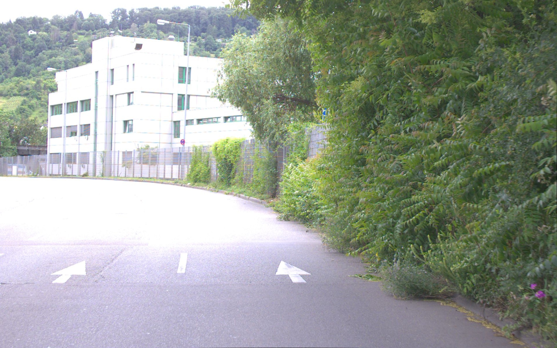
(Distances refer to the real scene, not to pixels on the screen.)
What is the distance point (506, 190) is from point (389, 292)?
3.70 m

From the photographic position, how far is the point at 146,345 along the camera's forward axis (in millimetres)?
8564

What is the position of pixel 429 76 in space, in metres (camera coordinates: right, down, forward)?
(1.99, -1.21, 12.94)

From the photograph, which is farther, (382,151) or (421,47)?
(382,151)

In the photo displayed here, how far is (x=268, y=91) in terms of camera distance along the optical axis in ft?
123

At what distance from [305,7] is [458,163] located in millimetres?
6777

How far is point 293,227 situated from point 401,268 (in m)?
11.4

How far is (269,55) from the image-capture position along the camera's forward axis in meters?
36.6

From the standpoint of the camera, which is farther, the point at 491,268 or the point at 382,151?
the point at 382,151

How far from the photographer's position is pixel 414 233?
40.6 ft

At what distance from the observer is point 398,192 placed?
1306 cm

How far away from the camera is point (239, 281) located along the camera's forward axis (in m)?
13.5

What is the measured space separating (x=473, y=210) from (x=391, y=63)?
353 cm

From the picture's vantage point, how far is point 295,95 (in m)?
38.9

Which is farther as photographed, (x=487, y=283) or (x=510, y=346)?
(x=487, y=283)

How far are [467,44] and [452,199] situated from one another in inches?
88.3

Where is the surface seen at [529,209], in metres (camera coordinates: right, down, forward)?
(2.08, 0.32, 8.19)

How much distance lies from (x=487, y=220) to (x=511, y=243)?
46 cm

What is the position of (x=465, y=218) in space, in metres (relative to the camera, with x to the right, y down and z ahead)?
(1.87, 0.47, 9.84)

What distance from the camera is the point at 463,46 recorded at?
10.8m

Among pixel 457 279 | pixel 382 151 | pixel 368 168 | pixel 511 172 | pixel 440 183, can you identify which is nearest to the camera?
pixel 511 172

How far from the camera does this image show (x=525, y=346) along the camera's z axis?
8493 millimetres

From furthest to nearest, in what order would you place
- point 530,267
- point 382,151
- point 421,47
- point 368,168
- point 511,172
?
point 368,168, point 382,151, point 421,47, point 511,172, point 530,267
